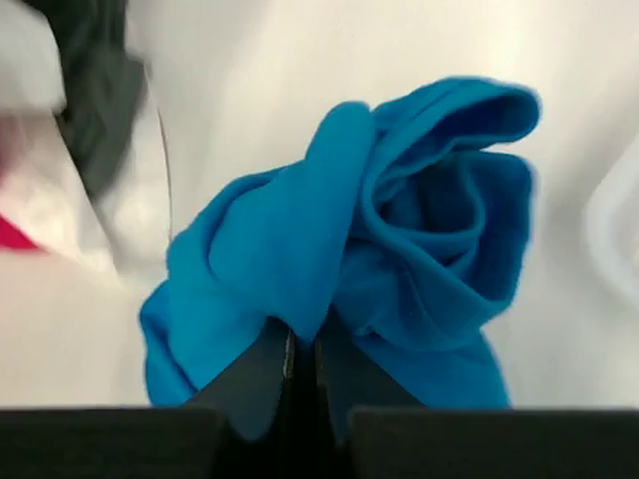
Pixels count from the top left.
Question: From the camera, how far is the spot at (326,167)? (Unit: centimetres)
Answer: 13.1 cm

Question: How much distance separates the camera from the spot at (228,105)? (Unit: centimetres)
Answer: 45.3 cm

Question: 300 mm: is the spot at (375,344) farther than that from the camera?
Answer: no

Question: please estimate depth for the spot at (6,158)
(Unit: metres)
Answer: 0.422 m

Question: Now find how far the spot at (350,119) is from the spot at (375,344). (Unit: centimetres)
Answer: 5.6 cm

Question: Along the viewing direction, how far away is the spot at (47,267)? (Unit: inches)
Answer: 17.5 in

